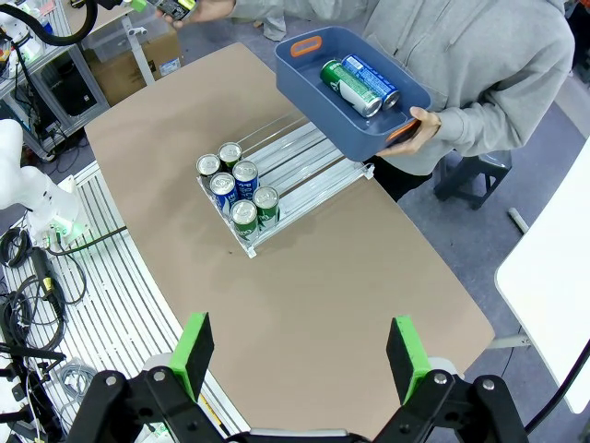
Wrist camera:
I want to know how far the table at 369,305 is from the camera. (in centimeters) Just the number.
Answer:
72.9
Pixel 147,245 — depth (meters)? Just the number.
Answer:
0.756
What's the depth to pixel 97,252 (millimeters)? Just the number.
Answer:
877
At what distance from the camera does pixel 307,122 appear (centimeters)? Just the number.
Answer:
89.1
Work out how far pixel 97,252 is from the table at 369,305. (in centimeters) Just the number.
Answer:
78.4
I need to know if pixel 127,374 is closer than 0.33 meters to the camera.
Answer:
nope
